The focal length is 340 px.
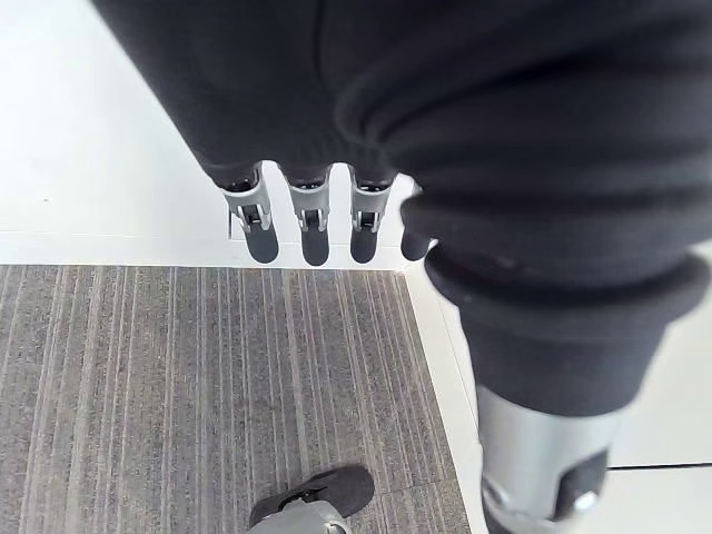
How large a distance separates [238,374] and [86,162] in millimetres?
377

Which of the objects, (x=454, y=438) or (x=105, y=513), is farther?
(x=454, y=438)

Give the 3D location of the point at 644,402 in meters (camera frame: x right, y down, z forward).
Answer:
(0.284, 0.128, 0.343)

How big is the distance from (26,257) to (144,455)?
0.382 metres

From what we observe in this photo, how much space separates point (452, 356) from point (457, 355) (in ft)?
0.061

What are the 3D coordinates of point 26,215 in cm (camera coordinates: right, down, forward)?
(-47.5, -8.6, 47.1)

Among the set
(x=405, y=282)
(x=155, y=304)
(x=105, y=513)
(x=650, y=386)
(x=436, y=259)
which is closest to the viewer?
(x=436, y=259)

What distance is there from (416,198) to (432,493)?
66.7 centimetres

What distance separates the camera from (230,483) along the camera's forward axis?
0.518m

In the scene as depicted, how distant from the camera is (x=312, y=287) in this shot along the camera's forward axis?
28.28 inches

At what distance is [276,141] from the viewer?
0.261ft

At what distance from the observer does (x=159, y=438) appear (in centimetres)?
51.7

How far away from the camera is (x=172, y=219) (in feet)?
1.721

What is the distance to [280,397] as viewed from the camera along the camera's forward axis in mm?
596

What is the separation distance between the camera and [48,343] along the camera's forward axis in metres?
0.533

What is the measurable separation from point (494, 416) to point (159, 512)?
592 mm

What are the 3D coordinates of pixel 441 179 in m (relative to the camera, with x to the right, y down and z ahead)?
(0.014, -0.018, 0.062)

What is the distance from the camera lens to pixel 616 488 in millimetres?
369

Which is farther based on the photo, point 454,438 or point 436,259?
point 454,438

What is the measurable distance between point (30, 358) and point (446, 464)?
2.324 ft

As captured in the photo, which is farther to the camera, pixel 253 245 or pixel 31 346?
pixel 31 346

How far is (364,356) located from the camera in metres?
0.679

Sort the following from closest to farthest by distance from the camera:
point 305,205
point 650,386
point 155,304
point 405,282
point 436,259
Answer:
point 436,259
point 305,205
point 650,386
point 155,304
point 405,282
